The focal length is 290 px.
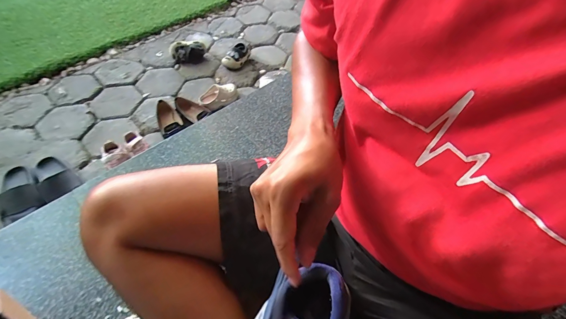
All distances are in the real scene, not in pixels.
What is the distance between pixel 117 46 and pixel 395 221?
1.569 meters

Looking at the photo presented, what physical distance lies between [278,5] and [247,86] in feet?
2.235

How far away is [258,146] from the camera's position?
0.938 m

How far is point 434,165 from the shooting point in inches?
9.99

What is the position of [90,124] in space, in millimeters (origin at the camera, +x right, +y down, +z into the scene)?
(-760, -137, 1162)

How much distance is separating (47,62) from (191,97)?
688 millimetres

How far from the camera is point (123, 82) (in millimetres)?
1293

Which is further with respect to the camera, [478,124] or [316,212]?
[316,212]

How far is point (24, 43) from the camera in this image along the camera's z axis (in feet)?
4.656

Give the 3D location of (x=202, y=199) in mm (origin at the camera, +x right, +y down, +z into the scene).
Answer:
(-116, 57, 422)

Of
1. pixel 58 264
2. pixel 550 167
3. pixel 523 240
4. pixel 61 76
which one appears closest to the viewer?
pixel 550 167

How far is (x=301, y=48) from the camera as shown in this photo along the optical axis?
0.425 metres

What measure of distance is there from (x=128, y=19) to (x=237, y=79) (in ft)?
2.341

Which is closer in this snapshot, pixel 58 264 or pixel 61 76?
pixel 58 264

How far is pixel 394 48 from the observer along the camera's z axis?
23.2 centimetres

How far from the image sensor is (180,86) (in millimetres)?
1296

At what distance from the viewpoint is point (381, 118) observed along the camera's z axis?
10.74 inches

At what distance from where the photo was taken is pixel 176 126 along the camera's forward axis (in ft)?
3.547

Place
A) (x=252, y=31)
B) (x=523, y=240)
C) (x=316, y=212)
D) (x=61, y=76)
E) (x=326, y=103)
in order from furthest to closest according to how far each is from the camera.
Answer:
(x=252, y=31) → (x=61, y=76) → (x=326, y=103) → (x=316, y=212) → (x=523, y=240)

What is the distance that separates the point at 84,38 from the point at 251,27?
2.686 ft

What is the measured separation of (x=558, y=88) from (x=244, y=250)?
0.380 metres

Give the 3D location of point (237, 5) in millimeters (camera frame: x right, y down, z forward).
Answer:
(-260, -871, 1666)

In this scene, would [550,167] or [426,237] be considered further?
[426,237]
